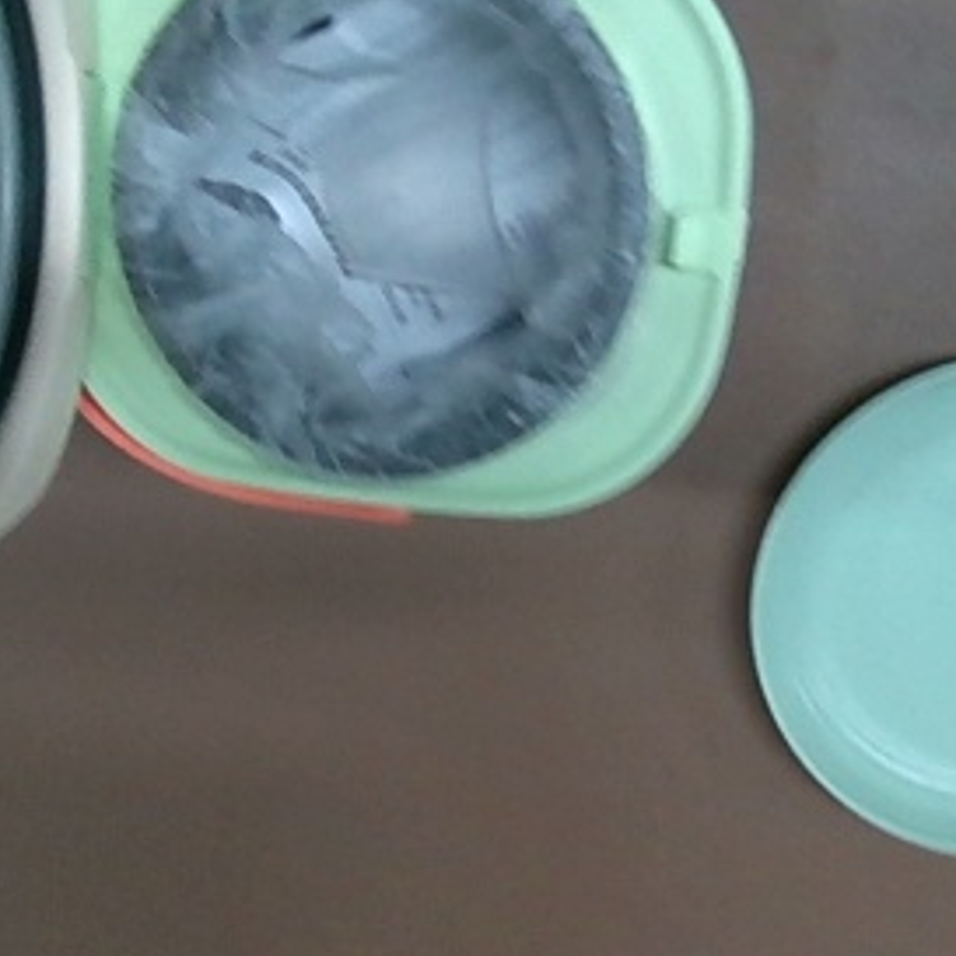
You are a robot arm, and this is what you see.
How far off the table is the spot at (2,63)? 21.0 centimetres
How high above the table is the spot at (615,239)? 18.0 centimetres
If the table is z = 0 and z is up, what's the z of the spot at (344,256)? 18.6 centimetres
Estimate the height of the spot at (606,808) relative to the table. 0.0 centimetres
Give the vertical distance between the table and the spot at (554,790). 0.0 centimetres
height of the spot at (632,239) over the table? 17.9 centimetres
